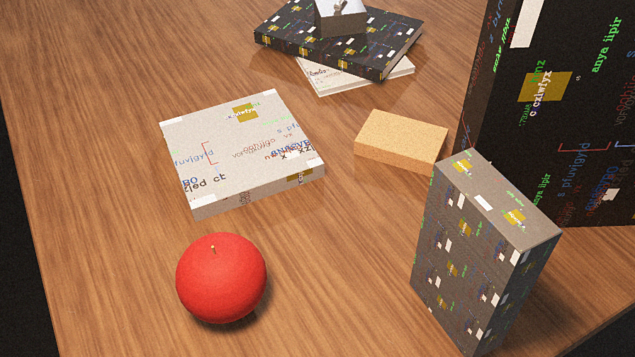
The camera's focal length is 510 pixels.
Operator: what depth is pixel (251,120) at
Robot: 64.4 cm
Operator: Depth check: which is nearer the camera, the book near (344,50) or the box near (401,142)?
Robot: the box
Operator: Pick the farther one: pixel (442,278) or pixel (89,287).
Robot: pixel (89,287)
